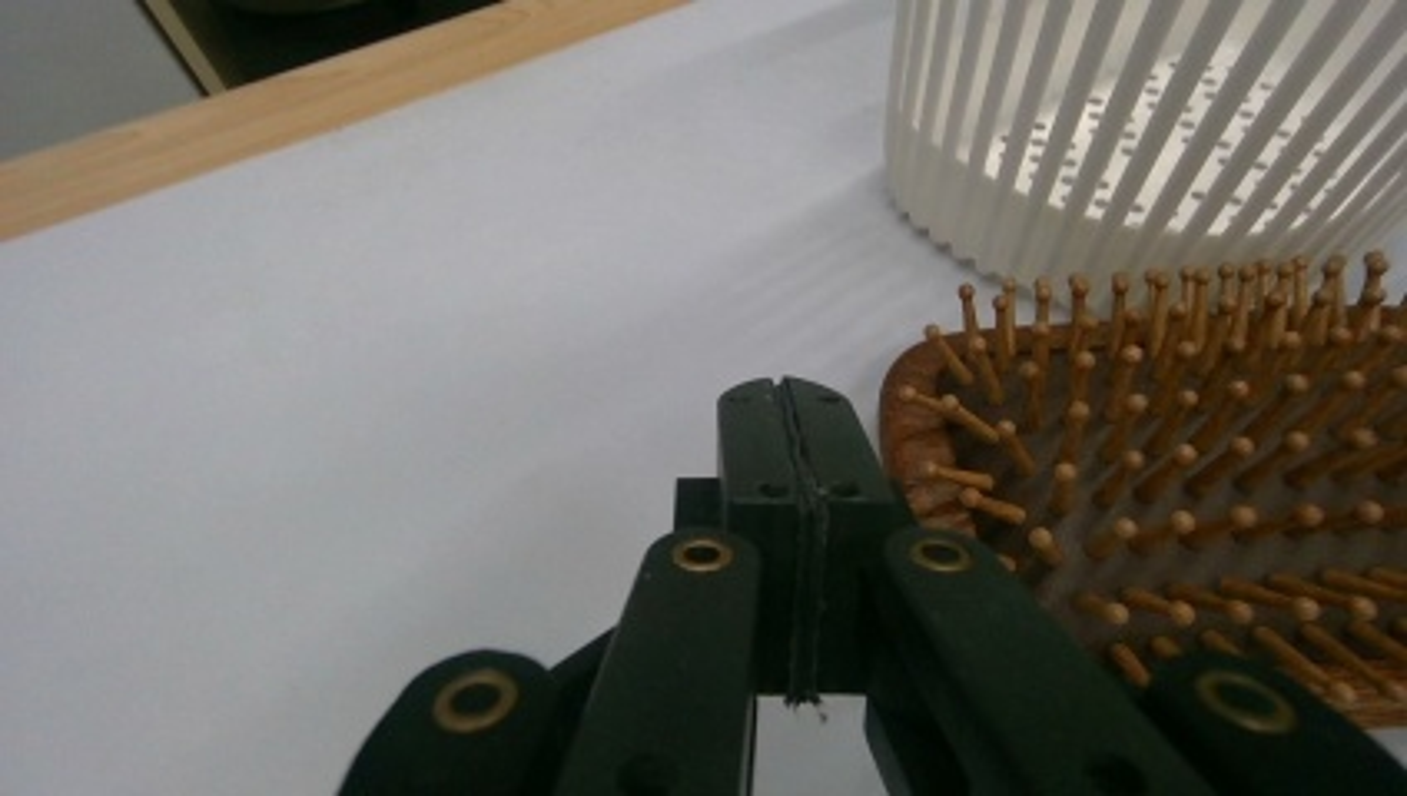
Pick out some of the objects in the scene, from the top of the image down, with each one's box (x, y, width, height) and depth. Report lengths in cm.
- white plastic basket: [886, 0, 521, 279], 14.8 cm
- wooden hair brush: [879, 252, 528, 474], 12.5 cm

